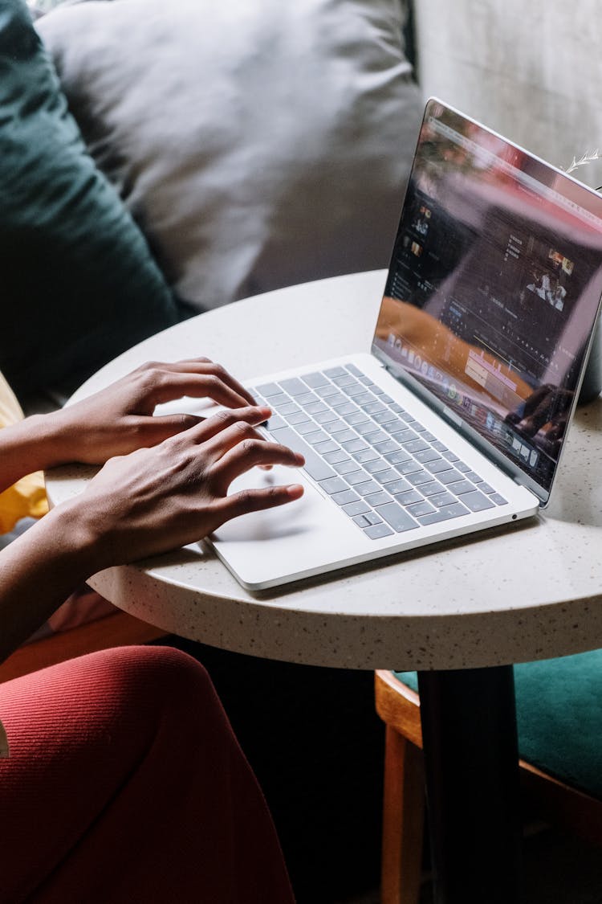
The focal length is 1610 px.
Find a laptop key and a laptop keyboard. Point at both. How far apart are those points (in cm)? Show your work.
Laptop key: at (306, 451), depth ~ 129.7 cm
Laptop keyboard: at (372, 453), depth ~ 127.6 cm
Difference across the image ~ 5.2 cm
Depth difference = 129.7 - 127.6 = 2.1 cm
Straight-line distance = sqrt(difference across the image**2 + depth difference**2) = sqrt(5.2**2 + 2.1**2) = 5.6 cm
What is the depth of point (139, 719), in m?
1.264
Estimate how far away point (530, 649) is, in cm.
111.9
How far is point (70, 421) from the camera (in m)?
1.339
